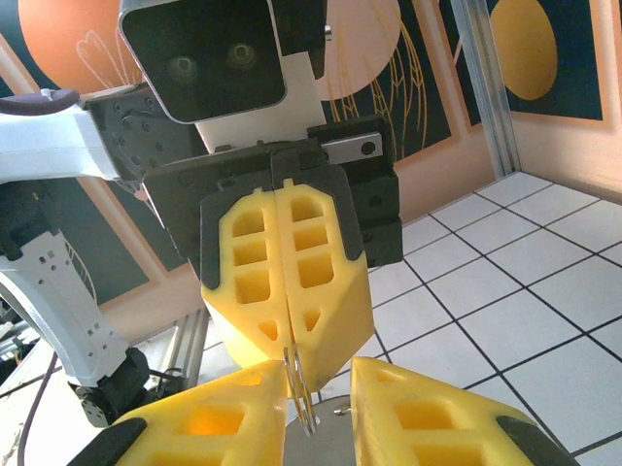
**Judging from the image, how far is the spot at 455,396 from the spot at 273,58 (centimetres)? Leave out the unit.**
11

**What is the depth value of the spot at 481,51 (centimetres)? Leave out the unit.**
71

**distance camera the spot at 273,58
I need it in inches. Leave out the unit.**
5

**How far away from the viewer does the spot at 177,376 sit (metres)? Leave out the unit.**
0.64

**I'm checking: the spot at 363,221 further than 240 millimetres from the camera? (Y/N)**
N.

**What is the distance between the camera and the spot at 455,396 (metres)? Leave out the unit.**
0.07

